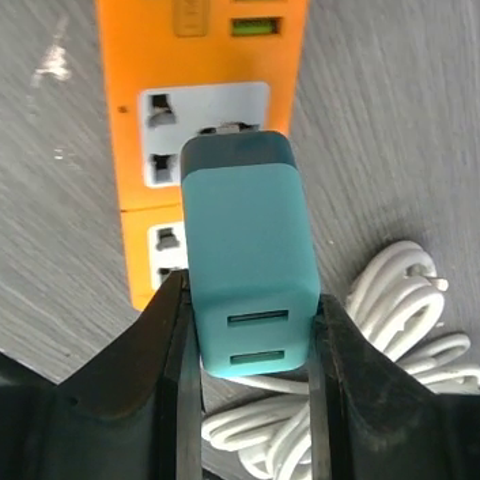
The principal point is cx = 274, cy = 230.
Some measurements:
**What are the camera-frame x, y, z coordinates of the teal plug, in centimetres? The axes are x right, y down, z forward.**
-0.4, 0.7, 11.8

